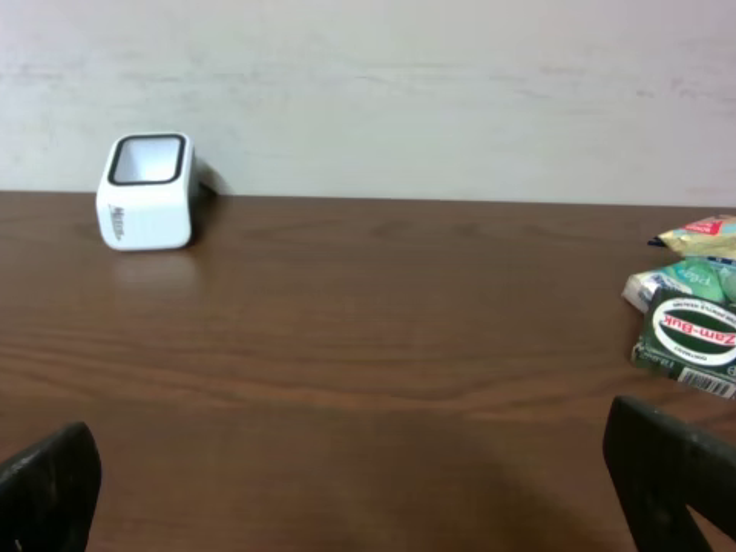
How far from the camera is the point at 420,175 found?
0.594 metres

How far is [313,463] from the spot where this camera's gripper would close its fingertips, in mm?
208

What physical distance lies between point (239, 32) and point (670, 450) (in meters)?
0.533

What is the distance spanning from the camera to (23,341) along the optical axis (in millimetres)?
365

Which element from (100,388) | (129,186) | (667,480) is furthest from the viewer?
(129,186)

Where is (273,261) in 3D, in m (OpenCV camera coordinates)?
(-0.093, -0.014, 0.485)

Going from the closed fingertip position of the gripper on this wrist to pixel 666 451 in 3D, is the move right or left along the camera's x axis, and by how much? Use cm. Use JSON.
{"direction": "right", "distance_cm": 5.3}

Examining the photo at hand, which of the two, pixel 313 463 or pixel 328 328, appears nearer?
pixel 313 463

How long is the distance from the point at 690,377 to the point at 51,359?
451 millimetres

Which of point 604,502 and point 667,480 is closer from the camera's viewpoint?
point 667,480

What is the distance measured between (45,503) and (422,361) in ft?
1.009

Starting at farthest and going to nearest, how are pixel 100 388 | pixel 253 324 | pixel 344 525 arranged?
pixel 253 324 → pixel 100 388 → pixel 344 525

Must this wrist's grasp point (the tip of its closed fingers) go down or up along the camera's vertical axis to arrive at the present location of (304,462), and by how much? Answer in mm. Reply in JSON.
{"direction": "down", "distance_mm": 73}

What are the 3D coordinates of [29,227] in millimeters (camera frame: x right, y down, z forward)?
(-378, -54, 530)

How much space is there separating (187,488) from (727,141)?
2.132ft

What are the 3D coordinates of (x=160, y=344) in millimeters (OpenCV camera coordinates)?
(-159, 52, 371)

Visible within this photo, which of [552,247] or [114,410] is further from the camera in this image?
[552,247]

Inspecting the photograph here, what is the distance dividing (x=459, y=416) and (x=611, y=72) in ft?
1.383

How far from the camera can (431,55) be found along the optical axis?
0.516 metres

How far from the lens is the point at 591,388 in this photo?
1.146 ft

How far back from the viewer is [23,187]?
0.600m

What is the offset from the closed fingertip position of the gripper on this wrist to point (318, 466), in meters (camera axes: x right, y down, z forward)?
(-0.023, 0.075, 0.190)

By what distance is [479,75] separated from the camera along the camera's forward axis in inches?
20.94

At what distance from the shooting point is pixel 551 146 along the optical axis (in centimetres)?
58.0

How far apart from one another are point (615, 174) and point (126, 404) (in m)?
0.568

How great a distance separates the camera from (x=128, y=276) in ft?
1.476

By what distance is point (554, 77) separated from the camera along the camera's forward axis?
1.761 feet
